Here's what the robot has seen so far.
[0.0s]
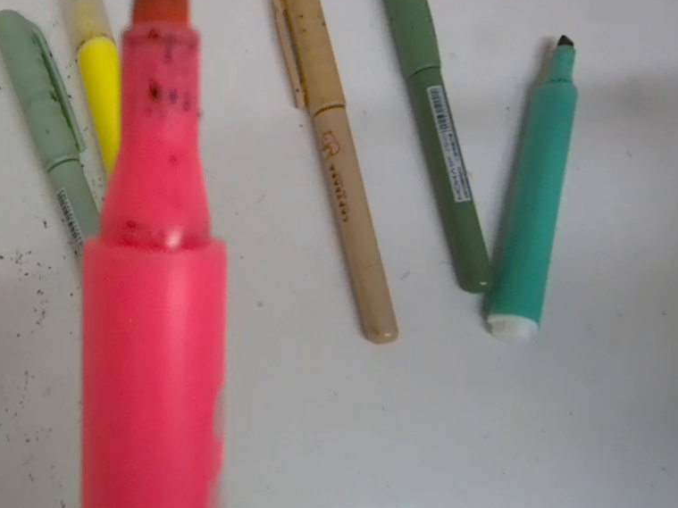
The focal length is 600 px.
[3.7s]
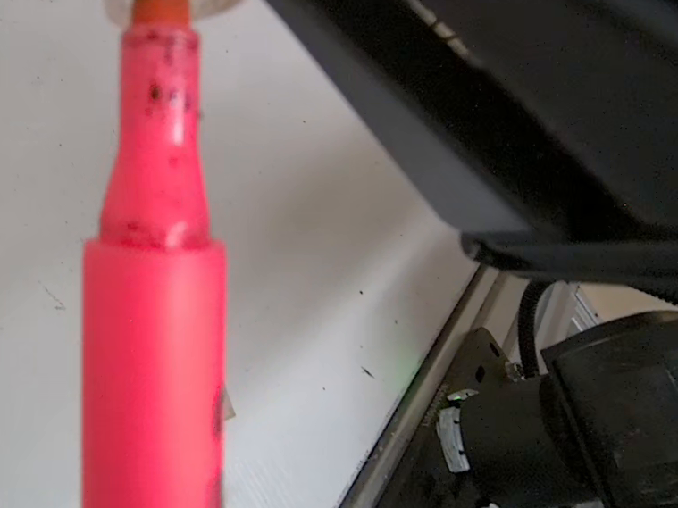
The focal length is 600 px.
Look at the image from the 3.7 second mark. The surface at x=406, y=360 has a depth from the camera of 41.0 centimetres.
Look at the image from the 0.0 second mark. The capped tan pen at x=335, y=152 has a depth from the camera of 22.2 centimetres.
